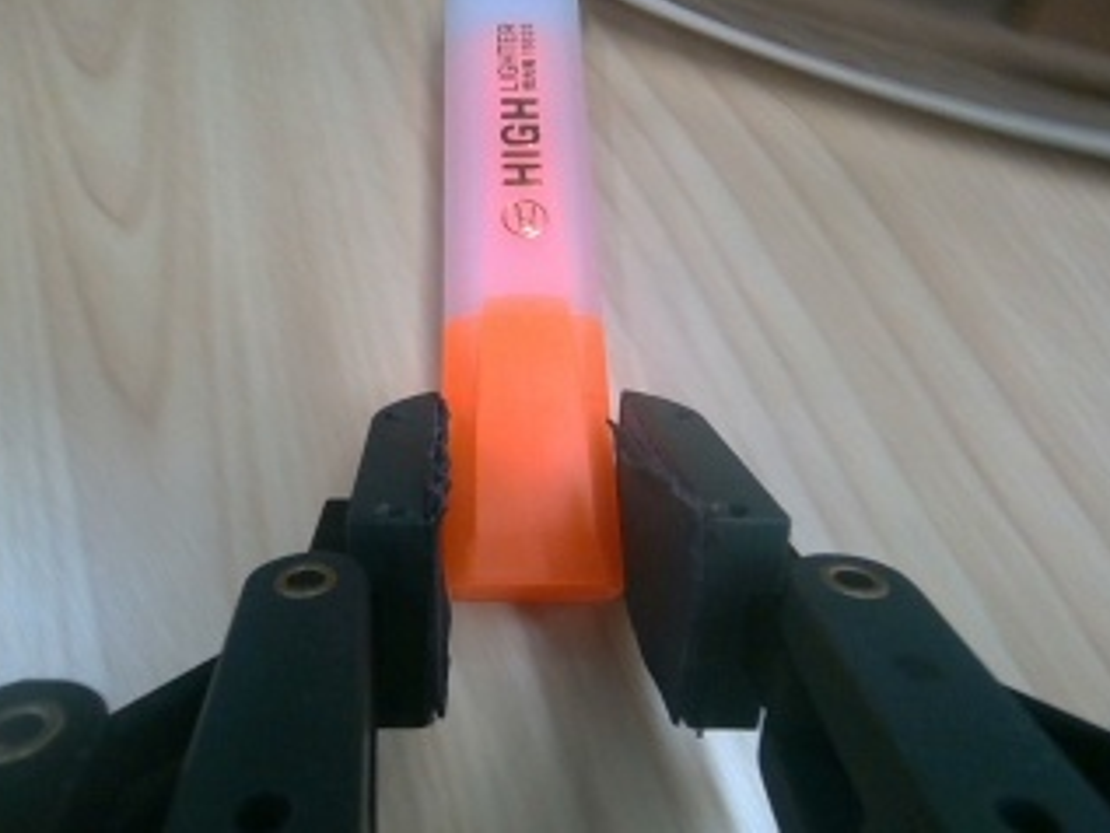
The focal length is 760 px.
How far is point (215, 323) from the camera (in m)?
0.13
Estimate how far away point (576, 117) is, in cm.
11.9
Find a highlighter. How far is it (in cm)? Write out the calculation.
Pixel: (519, 257)
Endpoints: (447, 299), (598, 295)
Span in pixels = sqrt((598 - 447)^2 + (299 - 295)^2) = 151 px
Physical span: about 2.0 cm
Distance from the camera = focal length * physical span / span in pixels = 760 * 2.0 / 151 = 10.1 cm
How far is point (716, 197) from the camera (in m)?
0.14
